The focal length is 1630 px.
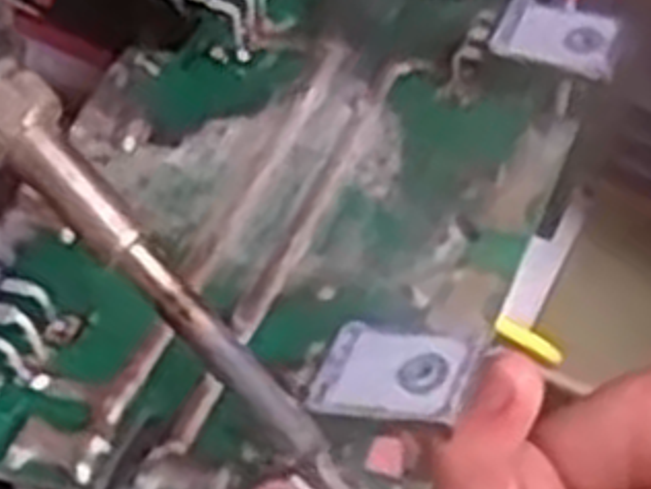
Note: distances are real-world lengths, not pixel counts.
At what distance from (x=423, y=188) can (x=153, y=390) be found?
0.190 ft

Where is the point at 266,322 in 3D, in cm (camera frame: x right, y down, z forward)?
(-0.9, 1.2, 24.5)

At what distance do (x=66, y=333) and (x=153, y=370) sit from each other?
1.7 cm

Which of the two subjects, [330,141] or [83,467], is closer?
[83,467]

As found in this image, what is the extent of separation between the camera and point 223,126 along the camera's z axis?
0.279 m

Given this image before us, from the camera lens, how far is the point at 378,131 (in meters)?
0.277

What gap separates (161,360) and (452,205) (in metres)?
0.054

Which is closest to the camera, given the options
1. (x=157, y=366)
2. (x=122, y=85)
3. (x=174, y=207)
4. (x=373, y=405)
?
(x=373, y=405)

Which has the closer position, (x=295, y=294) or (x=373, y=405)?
(x=373, y=405)

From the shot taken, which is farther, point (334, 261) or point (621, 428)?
point (621, 428)

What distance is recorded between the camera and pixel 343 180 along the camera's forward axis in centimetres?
26.7

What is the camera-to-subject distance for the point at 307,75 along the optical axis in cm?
28.8

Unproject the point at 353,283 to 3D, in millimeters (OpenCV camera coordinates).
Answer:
(4, 6, 250)

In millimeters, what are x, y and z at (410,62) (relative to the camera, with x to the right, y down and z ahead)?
(15, -32, 288)

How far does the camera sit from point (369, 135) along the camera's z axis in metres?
0.276

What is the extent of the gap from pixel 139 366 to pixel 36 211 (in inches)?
1.56

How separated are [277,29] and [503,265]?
2.93 inches

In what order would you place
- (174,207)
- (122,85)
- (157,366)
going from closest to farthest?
(157,366) < (174,207) < (122,85)

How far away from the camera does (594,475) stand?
0.975 ft

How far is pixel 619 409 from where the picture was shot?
0.304 m

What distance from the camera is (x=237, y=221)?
0.262 m

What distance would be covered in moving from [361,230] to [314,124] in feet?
0.095

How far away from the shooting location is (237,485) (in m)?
0.222
